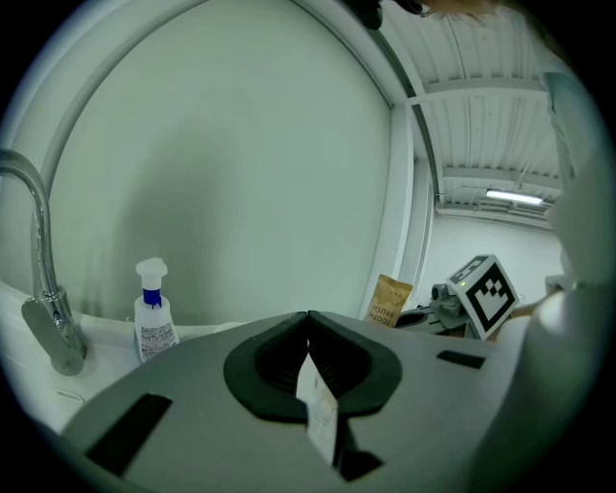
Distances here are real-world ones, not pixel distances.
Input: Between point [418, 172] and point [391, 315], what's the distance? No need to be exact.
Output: In the real scene, point [418, 172] and point [391, 315] are separated by 221cm, point to point.
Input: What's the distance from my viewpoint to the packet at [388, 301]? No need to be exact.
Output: Measured from the camera, the packet at [388, 301] is 18cm away.
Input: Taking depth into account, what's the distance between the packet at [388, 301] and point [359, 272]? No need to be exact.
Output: Straight-line distance, the packet at [388, 301] to point [359, 272]: 72cm.
